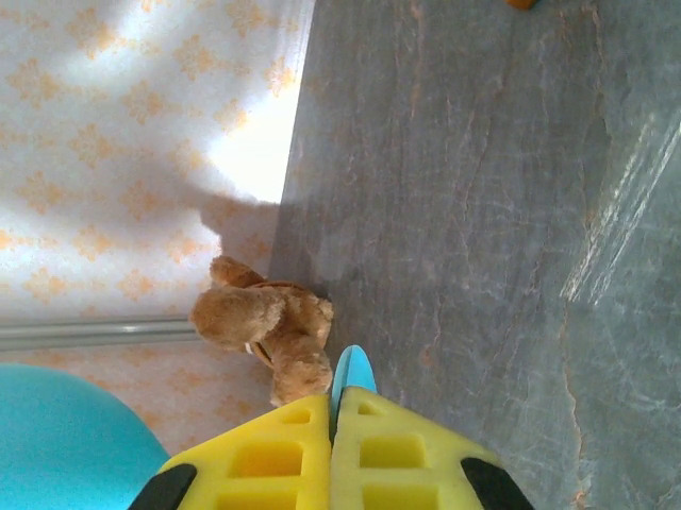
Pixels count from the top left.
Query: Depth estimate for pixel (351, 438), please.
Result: 69 millimetres.
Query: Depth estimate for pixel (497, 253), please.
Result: 298 millimetres.
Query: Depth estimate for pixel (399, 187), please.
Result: 406 millimetres.
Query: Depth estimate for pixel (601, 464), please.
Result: 229 millimetres.
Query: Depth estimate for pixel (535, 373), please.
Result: 268 millimetres.
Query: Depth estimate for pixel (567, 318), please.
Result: 249 millimetres.
